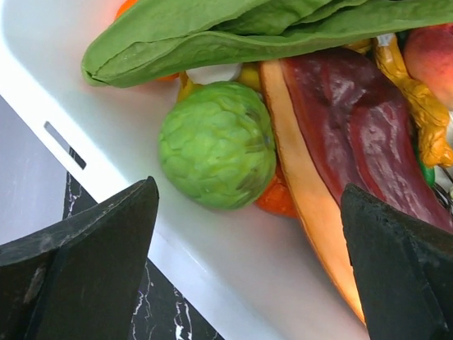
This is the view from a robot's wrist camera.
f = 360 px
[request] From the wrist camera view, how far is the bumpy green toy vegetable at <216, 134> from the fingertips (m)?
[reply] About 0.042 m.
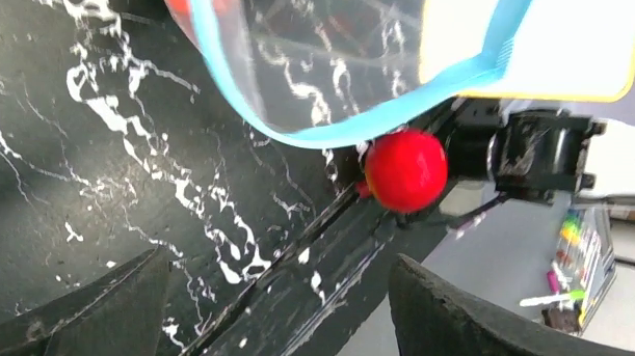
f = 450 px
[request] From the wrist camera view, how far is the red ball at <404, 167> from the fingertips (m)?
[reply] About 0.240 m.
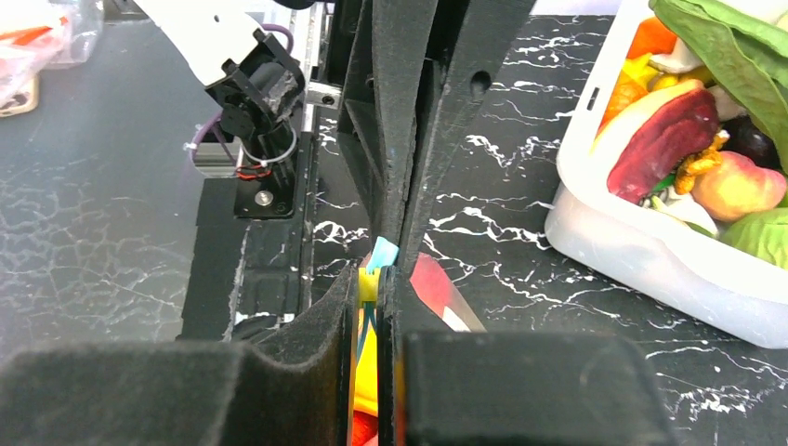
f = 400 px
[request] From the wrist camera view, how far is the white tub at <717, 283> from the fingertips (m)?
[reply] About 0.319 m.
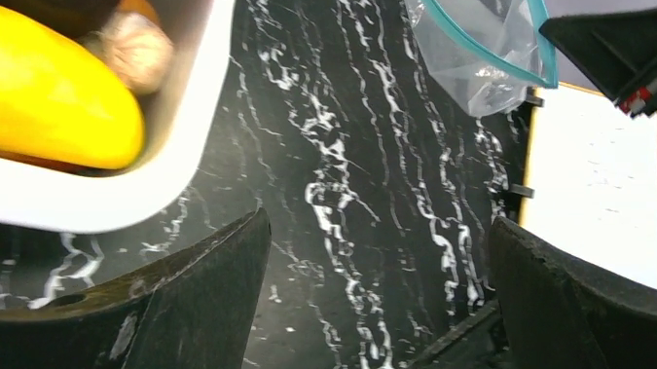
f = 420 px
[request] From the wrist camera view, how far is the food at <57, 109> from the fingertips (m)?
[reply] About 0.146 m.
